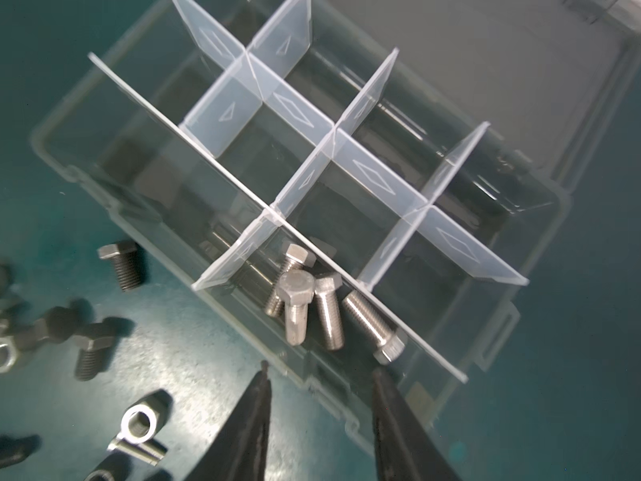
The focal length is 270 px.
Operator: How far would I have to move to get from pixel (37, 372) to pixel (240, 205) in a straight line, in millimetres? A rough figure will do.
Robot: 193
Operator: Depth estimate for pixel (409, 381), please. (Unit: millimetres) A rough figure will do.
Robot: 199
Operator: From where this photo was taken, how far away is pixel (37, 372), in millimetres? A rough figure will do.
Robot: 205
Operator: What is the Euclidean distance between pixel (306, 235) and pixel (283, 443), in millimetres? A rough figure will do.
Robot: 147
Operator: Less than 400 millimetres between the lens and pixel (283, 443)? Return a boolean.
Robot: True
